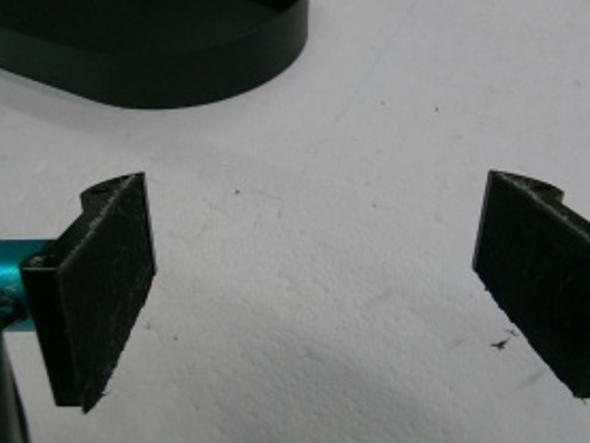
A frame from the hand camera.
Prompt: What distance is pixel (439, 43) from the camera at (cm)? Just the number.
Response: 26.9

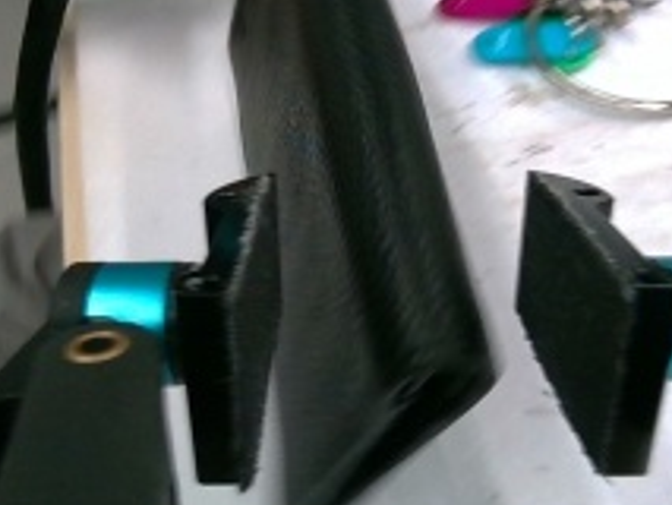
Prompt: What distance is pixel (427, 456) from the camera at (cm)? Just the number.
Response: 17.5

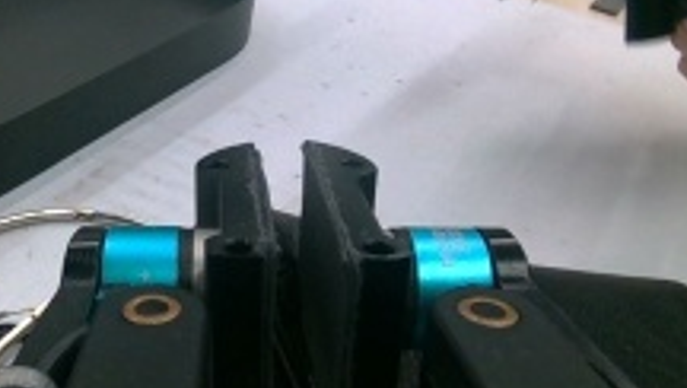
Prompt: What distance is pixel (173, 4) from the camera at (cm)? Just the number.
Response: 39.3

